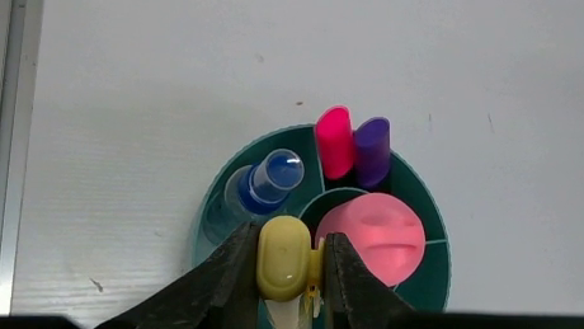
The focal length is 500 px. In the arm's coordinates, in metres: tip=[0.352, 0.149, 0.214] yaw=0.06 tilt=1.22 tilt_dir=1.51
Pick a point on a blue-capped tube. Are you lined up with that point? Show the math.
Blue-capped tube: pixel (276, 177)
Where the gripper would land if lowered vertically: (292, 240)
Offset right in the image ≈ 0.005 m (measured in the arm's xy plane; from this camera angle, the point appears left of the landing spot)
Offset up in the image ≈ 0.034 m
Image right, in the arm's axes = (cos(yaw), sin(yaw)) = (cos(0.06), sin(0.06)) = (0.998, 0.060)
Image up, in the arm's axes = (-sin(yaw), cos(yaw)) = (-0.060, 0.998)
Move = offset right × image right + offset up × image up = 0.005 × (0.998, 0.060) + 0.034 × (-0.060, 0.998) = (0.003, 0.034) m
Target = tip + move = (0.352, 0.149) + (0.003, 0.034) = (0.355, 0.183) m
Distance to move = √(0.003² + 0.034²) = 0.034 m
Lined up (within 0.02 m)? 0.034 ≥ 0.02, so no
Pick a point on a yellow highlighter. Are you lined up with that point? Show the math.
Yellow highlighter: pixel (283, 276)
Where the gripper would land if lowered vertically: (292, 240)
Offset right in the image ≈ -0.006 m
Offset up in the image ≈ -0.013 m
Image right, in the arm's axes = (cos(yaw), sin(yaw)) = (cos(0.06), sin(0.06)) = (0.998, 0.060)
Image up, in the arm's axes = (-sin(yaw), cos(yaw)) = (-0.060, 0.998)
Move = offset right × image right + offset up × image up = -0.006 × (0.998, 0.060) + (-0.013) × (-0.060, 0.998) = (-0.005, -0.013) m
Target = tip + move = (0.352, 0.149) + (-0.005, -0.013) = (0.347, 0.136) m
Distance to move = √((-0.005)² + (-0.013)²) = 0.014 m
Lined up (within 0.02 m)? 0.014 < 0.02, so yes
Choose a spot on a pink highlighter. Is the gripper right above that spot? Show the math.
Pink highlighter: pixel (334, 141)
Where the gripper would land if lowered vertically: (292, 240)
Offset right in the image ≈ 0.047 m
Offset up in the image ≈ 0.073 m
Image right, in the arm's axes = (cos(yaw), sin(yaw)) = (cos(0.06), sin(0.06)) = (0.998, 0.060)
Image up, in the arm's axes = (-sin(yaw), cos(yaw)) = (-0.060, 0.998)
Move = offset right × image right + offset up × image up = 0.047 × (0.998, 0.060) + 0.073 × (-0.060, 0.998) = (0.043, 0.076) m
Target = tip + move = (0.352, 0.149) + (0.043, 0.076) = (0.395, 0.225) m
Distance to move = √(0.043² + 0.076²) = 0.087 m
Lined up (within 0.02 m)? 0.087 ≥ 0.02, so no
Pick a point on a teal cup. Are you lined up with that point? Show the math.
Teal cup: pixel (439, 280)
Where the gripper would land if lowered vertically: (292, 240)
Offset right in the image ≈ 0.122 m
Offset up in the image ≈ 0.007 m (measured in the arm's xy plane; from this camera angle, the point appears below the landing spot)
Image right, in the arm's axes = (cos(yaw), sin(yaw)) = (cos(0.06), sin(0.06)) = (0.998, 0.060)
Image up, in the arm's axes = (-sin(yaw), cos(yaw)) = (-0.060, 0.998)
Move = offset right × image right + offset up × image up = 0.122 × (0.998, 0.060) + 0.007 × (-0.060, 0.998) = (0.121, 0.014) m
Target = tip + move = (0.352, 0.149) + (0.121, 0.014) = (0.473, 0.163) m
Distance to move = √(0.121² + 0.014²) = 0.122 m
Lined up (within 0.02 m)? 0.122 ≥ 0.02, so no
